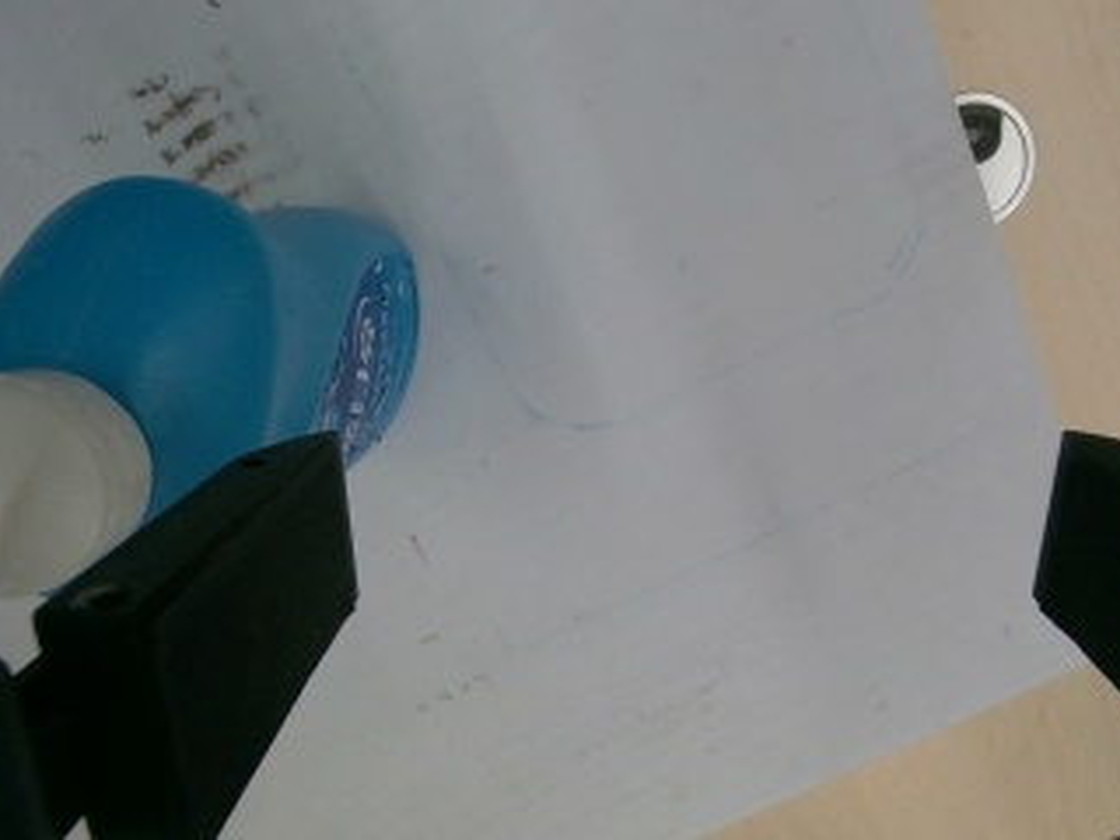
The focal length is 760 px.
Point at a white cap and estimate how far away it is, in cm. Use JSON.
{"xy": [15, 446], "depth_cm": 10.5}
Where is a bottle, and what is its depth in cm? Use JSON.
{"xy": [197, 327], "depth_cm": 13.2}
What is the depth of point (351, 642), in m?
0.315
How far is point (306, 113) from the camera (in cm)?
27.5
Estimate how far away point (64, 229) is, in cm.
13.1
